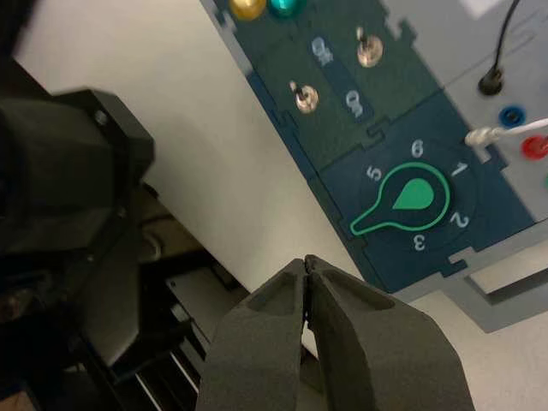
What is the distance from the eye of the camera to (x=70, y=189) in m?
0.27

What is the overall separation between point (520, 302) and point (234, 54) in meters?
0.27

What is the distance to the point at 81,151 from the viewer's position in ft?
0.88

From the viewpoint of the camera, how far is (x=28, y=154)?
240 millimetres

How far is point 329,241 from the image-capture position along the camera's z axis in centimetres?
34.7

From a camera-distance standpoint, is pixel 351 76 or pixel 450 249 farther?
pixel 351 76

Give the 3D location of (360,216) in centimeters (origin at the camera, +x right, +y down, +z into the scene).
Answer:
(6.1, 0.7, 25.2)

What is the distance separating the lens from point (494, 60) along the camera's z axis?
0.697ft

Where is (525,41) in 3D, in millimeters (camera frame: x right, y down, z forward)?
(145, -95, 207)

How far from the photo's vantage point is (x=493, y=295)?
22.2 centimetres

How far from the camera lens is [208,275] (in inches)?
24.36

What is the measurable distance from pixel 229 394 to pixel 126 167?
26.5 centimetres

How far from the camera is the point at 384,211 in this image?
226 millimetres

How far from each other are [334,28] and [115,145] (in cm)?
19.2

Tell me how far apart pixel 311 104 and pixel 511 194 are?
0.14 m

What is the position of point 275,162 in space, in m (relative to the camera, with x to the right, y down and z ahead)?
(0.002, -0.044, 0.369)

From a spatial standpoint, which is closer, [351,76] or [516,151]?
[516,151]

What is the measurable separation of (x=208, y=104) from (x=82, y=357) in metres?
0.29

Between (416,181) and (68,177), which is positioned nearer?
(416,181)

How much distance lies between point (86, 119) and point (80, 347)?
22.6 centimetres

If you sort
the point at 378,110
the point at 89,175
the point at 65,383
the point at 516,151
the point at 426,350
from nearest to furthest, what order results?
1. the point at 426,350
2. the point at 516,151
3. the point at 378,110
4. the point at 89,175
5. the point at 65,383

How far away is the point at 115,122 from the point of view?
0.29 meters

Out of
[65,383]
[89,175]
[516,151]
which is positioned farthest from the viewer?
[65,383]
